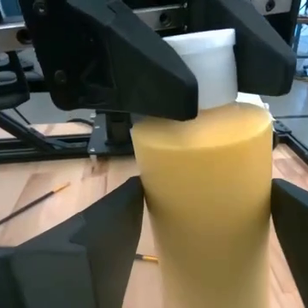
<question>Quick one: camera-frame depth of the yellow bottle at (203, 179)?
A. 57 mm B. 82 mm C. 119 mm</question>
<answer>B. 82 mm</answer>
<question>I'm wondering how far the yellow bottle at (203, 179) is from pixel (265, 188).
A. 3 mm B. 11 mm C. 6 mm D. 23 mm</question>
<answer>D. 23 mm</answer>
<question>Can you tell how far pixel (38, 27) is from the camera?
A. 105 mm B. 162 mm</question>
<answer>A. 105 mm</answer>
